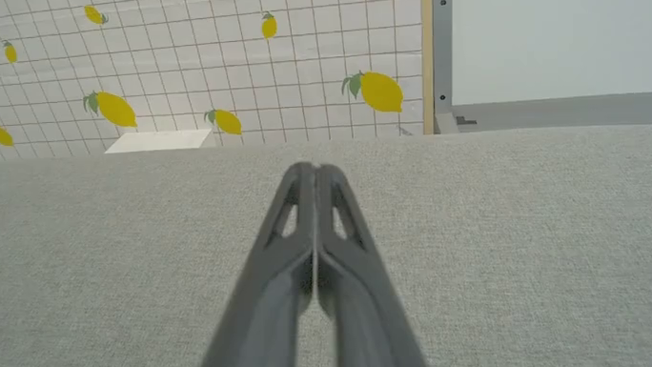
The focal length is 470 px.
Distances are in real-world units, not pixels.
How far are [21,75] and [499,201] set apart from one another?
1060mm

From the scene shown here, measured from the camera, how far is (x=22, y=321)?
0.29m

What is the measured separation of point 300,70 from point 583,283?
2.371 ft

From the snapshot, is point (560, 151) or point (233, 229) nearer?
point (233, 229)

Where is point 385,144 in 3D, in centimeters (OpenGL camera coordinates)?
(5.5, 3.7, -43.7)

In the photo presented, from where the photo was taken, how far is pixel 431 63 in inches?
34.51

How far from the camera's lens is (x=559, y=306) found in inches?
10.42

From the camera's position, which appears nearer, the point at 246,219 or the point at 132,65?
the point at 246,219

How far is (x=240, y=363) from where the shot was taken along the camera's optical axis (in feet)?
0.21

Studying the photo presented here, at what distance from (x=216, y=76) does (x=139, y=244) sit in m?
0.67

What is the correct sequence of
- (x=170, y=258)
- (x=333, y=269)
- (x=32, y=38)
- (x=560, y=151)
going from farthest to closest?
1. (x=32, y=38)
2. (x=560, y=151)
3. (x=170, y=258)
4. (x=333, y=269)

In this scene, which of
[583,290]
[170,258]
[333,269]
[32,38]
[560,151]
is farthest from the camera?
[32,38]

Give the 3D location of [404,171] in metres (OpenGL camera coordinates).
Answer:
(0.065, 0.011, -0.391)

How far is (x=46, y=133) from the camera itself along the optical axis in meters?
1.08

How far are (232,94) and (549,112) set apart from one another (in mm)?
721

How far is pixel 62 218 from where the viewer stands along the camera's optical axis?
38.1cm

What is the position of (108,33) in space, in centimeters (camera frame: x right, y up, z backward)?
(-44.3, 30.4, -91.3)

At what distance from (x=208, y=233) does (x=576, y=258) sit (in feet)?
0.78

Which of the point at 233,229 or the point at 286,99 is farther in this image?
the point at 286,99

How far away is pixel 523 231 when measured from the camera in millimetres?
316

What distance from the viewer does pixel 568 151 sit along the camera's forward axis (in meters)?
0.40

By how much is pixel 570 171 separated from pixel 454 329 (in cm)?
18.6

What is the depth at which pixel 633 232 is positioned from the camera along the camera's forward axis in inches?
12.11
